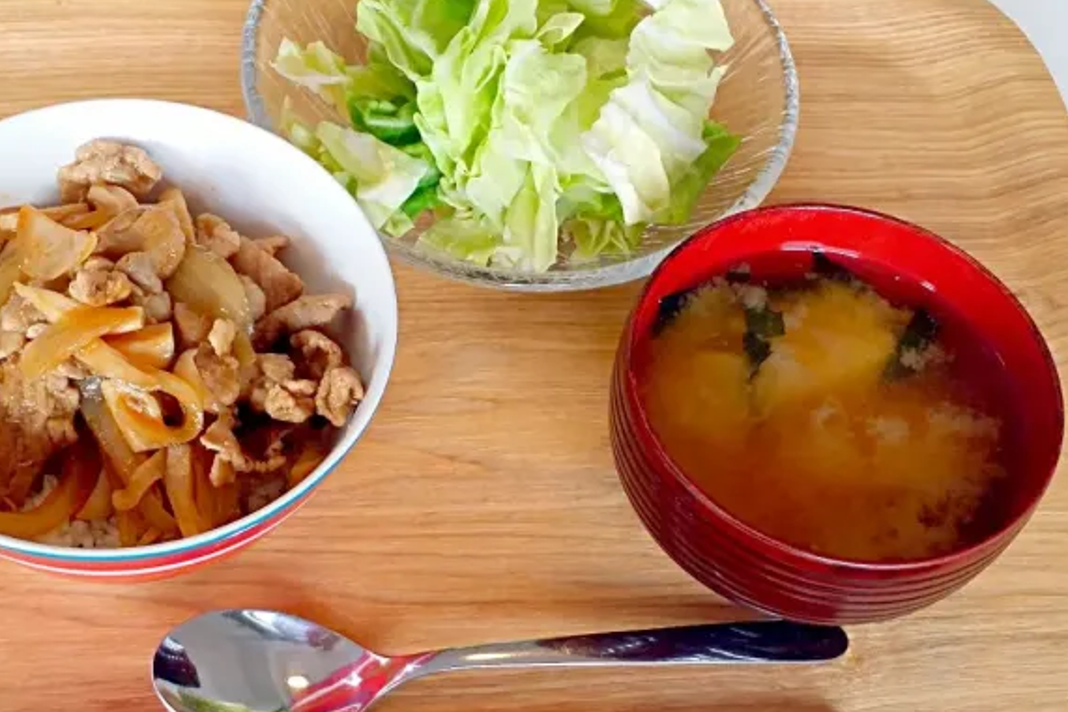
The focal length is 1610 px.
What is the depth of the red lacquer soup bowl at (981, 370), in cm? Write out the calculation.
Opposite edges: (608, 413), (1065, 413)
Real size ≈ 12.1 cm
Apparent size = 1065 − 608 = 457 px
Distance from the camera = focal length × real size ÷ apparent size = 1610 × 12.1 ÷ 457 = 42.6 cm
